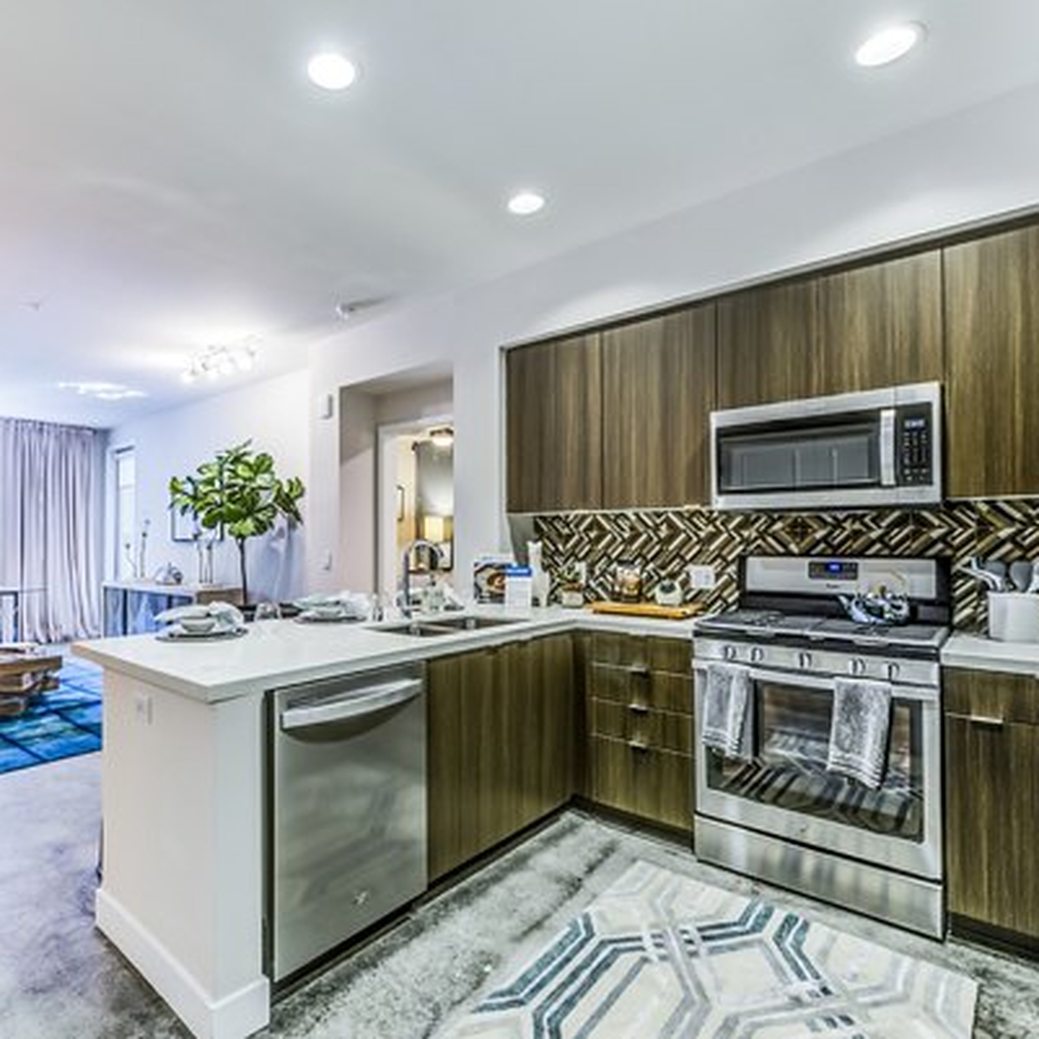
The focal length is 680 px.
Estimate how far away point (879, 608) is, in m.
2.60
